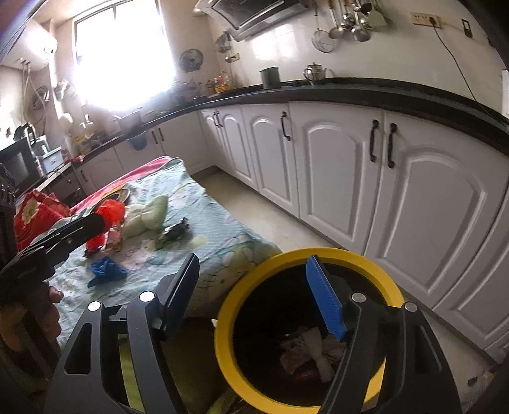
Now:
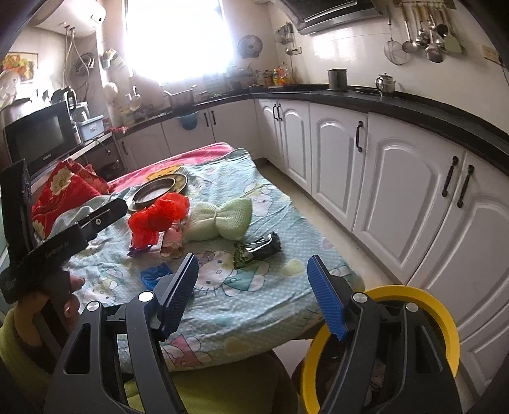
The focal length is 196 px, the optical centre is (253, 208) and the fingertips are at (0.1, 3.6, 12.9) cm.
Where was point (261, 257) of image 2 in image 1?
[173, 237]
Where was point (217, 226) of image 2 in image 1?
[143, 220]
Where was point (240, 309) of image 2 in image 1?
[156, 278]
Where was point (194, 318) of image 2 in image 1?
[124, 290]
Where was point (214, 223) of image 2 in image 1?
[141, 218]
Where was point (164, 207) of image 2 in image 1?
[104, 212]
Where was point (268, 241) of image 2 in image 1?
[176, 223]
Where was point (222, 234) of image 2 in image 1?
[147, 226]
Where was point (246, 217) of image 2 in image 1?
[162, 208]
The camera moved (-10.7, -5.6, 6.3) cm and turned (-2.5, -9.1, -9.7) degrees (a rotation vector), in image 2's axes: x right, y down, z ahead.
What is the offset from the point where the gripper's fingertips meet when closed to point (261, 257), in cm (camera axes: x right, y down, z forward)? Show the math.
Match in image 1: (173, 237)
Lens distortion: too large to triangulate
Depth ≈ 28.6 cm
Right of the camera = (x - centre x) * depth / focal length = (261 - 253) * 28.6 / 196 = 1.2 cm
Down from the camera = (y - centre y) * depth / focal length = (257 - 208) * 28.6 / 196 = 7.2 cm
From the fingertips = (right, down, depth) - fingertips = (1.2, 7.2, 28.6) - (0.1, 3.6, 12.9) = (1.1, 3.6, 15.7) cm
Between the fingers? no
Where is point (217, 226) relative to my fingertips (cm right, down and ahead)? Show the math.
Match in image 1: (143, 220)
Lens distortion: too large to triangulate
Depth ≈ 32.5 cm
Right of the camera = (x - centre x) * depth / focal length = (217 - 253) * 32.5 / 196 = -6.0 cm
Down from the camera = (y - centre y) * depth / focal length = (226 - 208) * 32.5 / 196 = 3.0 cm
From the fingertips = (right, down, depth) - fingertips = (-6.0, 3.0, 32.5) - (0.1, 3.6, 12.9) = (-6.1, -0.6, 19.6) cm
Between the fingers? no
